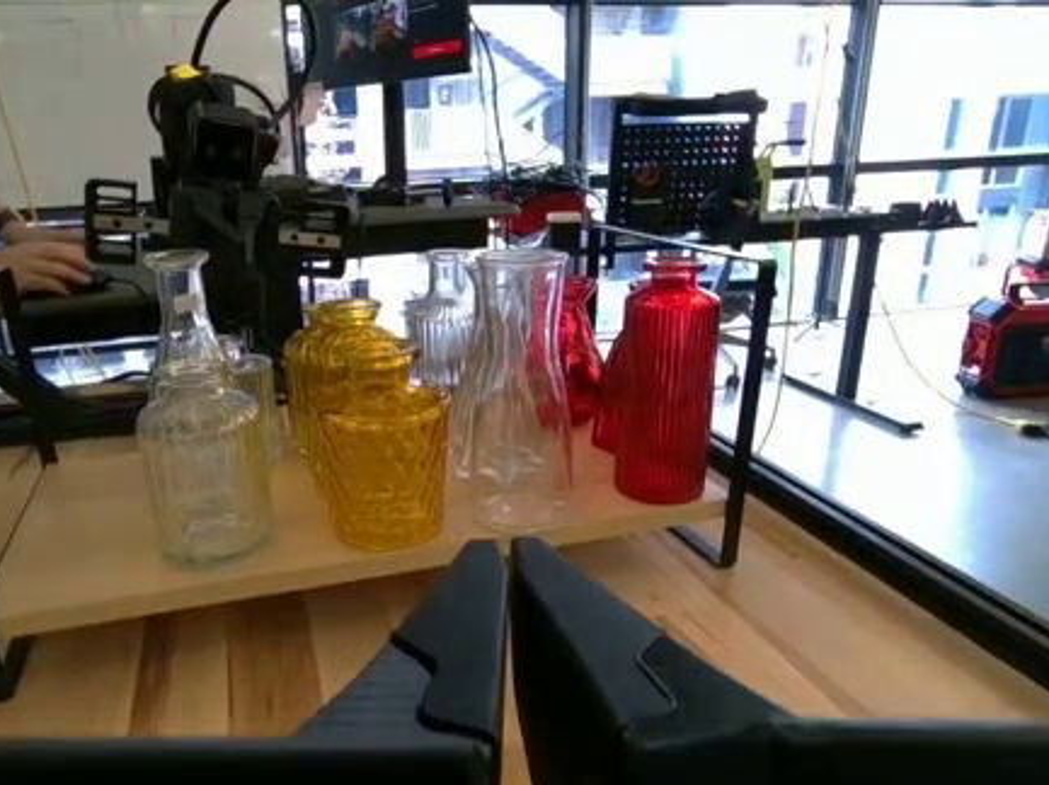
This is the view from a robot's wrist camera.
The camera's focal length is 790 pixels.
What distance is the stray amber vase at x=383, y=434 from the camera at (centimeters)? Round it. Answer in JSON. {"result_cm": 39}
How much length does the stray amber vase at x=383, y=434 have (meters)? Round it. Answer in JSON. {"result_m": 0.11}
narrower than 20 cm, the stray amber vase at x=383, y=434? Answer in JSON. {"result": true}
